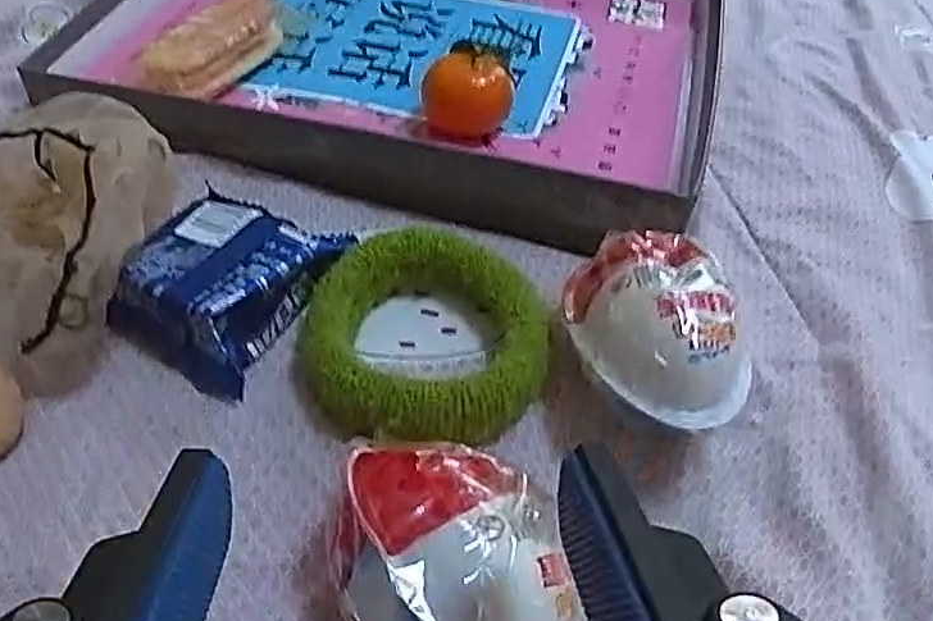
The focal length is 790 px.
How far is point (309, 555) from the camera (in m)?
0.193
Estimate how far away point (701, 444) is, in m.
0.217
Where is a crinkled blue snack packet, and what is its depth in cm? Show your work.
Position in the image: (226, 272)
Endpoints: (161, 359), (267, 213)
Size in pixels = sqrt((267 - 161)**2 + (359 - 213)**2) = 180 px
True size ~ 5.8 cm
Depth = focal length * true size / size in pixels = 790 * 5.8 / 180 = 25.5 cm
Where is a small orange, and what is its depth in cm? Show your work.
Position in the image: (468, 86)
Endpoints: (422, 85), (512, 98)
Size in pixels = sqrt((512 - 422)**2 + (98 - 85)**2) = 91 px
True size ~ 3.7 cm
Depth = focal length * true size / size in pixels = 790 * 3.7 / 91 = 32.1 cm
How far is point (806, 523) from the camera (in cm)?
19.1
